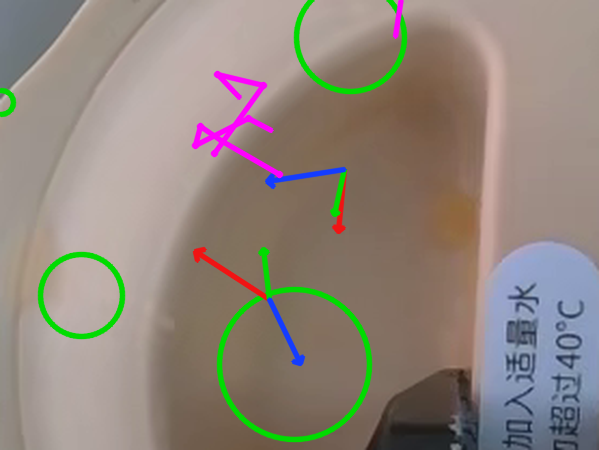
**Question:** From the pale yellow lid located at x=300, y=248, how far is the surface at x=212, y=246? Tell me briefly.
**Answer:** Straight line: 1.4cm.

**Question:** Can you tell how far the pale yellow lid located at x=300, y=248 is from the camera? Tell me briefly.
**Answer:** I'd estimate 11.3cm.

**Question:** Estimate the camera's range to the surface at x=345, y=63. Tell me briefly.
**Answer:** Approximately 10.1cm.

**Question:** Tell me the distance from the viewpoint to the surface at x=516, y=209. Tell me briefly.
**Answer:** It's roughly 9.0cm from the lens.

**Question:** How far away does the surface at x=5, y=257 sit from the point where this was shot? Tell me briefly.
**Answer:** I'd say 10.2cm.

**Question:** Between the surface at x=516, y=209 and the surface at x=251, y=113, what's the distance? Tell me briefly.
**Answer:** That's roughly 3.2cm.

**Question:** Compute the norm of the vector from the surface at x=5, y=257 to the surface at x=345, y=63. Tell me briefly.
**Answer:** Estimated: 4.4cm.

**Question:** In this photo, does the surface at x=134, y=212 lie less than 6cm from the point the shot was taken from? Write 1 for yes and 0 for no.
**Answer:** 0

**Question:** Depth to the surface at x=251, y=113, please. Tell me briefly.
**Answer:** Maybe 10.1cm.

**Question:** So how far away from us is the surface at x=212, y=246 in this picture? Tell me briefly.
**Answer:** It's about 10.4cm away.

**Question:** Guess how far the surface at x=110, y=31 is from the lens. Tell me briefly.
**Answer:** About 10.4cm from the camera.

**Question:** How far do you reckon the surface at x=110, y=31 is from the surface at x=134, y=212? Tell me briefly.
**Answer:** Roughly 2.1cm in a straight line.

